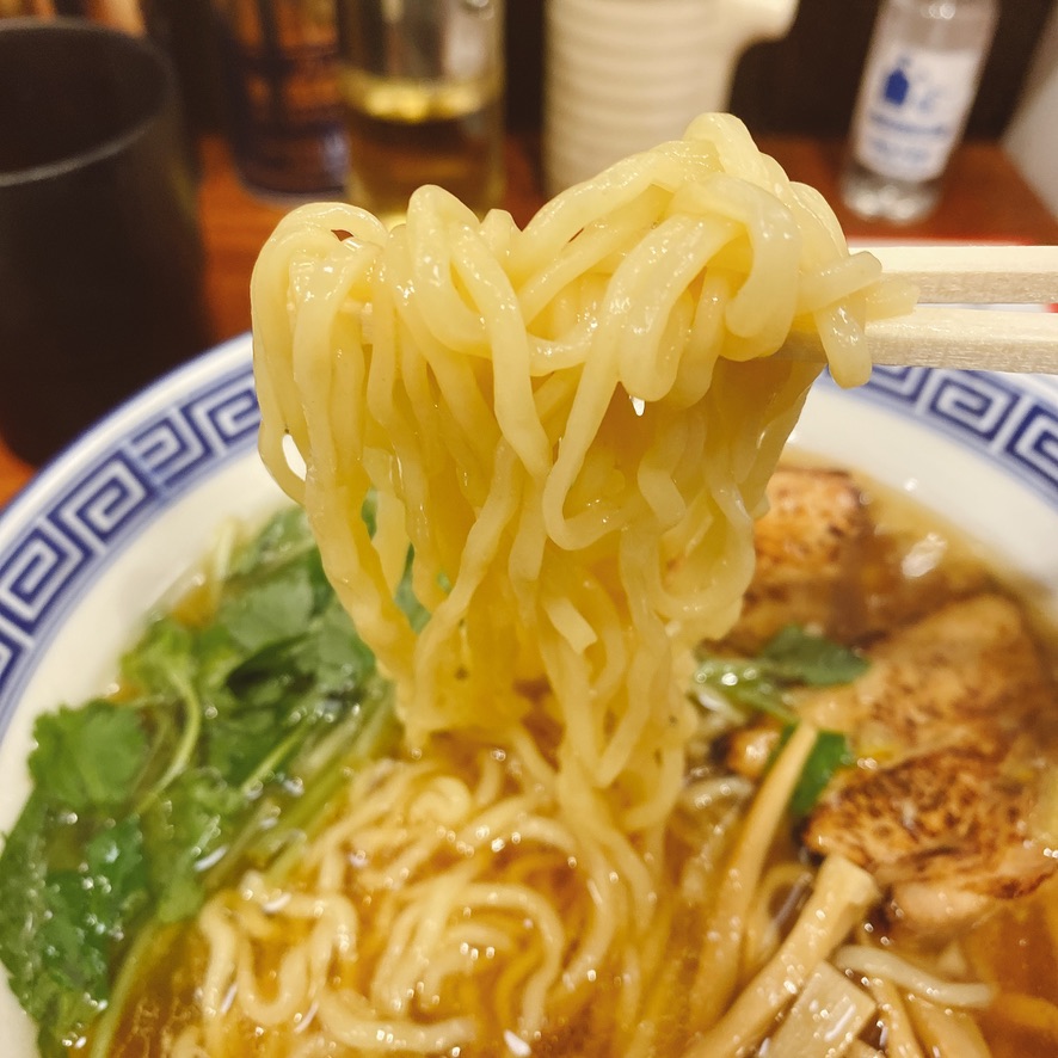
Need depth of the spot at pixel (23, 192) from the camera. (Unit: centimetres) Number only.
30.4
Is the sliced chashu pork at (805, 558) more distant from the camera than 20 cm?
Yes.
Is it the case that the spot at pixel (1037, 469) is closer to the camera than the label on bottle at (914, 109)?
Yes.
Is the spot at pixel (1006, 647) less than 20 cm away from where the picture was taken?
No.
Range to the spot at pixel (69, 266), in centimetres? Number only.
32.0
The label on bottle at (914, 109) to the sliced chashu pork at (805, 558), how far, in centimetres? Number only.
15.7
